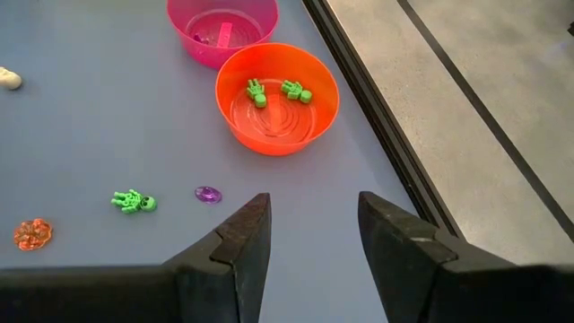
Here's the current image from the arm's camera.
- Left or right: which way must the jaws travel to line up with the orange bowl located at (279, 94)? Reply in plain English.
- Left.
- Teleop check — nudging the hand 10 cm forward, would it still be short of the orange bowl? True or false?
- true
